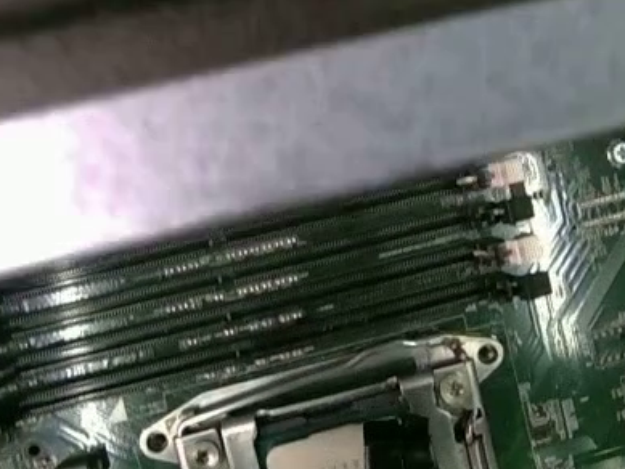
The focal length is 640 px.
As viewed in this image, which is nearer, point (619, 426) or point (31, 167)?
point (31, 167)

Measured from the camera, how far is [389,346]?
0.580 feet

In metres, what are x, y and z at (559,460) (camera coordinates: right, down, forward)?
(0.071, 0.065, 0.182)

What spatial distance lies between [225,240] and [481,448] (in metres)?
0.09

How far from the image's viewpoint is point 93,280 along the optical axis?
0.18 m

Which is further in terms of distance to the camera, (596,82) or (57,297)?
(57,297)

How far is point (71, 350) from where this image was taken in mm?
176

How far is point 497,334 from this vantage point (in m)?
0.18

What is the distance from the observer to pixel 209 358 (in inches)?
6.98

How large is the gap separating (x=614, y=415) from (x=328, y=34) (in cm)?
18.8

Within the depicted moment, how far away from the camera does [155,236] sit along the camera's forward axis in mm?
28

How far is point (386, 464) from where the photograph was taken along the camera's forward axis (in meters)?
0.13

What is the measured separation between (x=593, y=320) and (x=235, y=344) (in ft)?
0.34

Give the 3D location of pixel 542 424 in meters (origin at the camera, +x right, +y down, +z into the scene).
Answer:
(0.066, 0.055, 0.182)

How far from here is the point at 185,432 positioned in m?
0.18

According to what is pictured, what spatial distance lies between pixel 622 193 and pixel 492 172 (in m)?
0.05

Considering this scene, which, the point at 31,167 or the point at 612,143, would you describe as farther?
the point at 612,143

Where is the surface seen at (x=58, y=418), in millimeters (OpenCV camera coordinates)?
(-68, 49, 179)

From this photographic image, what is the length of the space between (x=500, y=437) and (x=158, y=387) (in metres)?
0.10

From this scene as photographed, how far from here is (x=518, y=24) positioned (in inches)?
1.10

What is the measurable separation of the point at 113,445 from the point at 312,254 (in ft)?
0.24
